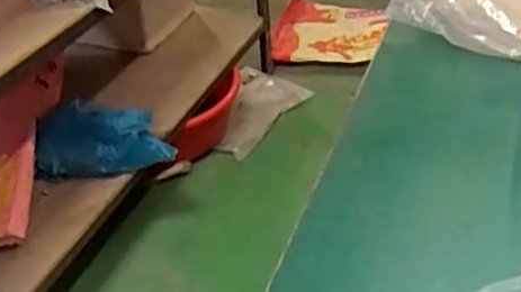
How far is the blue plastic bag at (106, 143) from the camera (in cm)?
137.3
